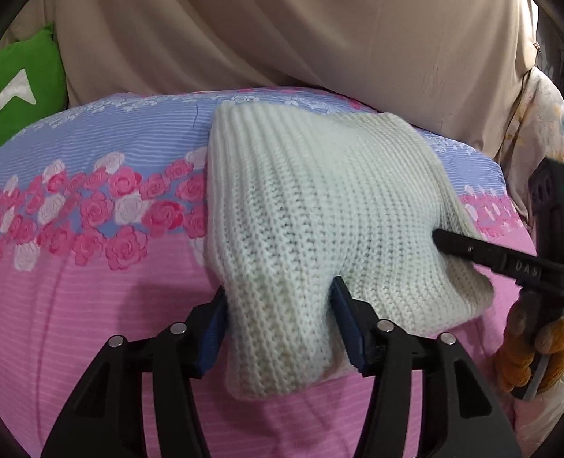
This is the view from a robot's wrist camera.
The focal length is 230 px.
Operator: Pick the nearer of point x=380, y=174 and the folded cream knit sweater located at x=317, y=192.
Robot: The folded cream knit sweater located at x=317, y=192
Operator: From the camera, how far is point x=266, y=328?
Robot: 8.7 cm
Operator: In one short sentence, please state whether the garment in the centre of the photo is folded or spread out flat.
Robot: The garment is folded.
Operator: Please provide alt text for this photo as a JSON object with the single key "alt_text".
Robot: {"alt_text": "Black gripper jaws at a cream garment lying on a pink and blue floral bedsheet, with a second black gripper at the right."}
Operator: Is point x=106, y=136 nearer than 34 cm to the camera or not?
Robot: Yep
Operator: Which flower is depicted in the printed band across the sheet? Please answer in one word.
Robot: Roses
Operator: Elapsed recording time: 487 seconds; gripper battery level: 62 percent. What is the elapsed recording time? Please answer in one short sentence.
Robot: The elapsed recording time is 487 seconds.
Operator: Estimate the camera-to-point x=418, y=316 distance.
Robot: 10.9 cm
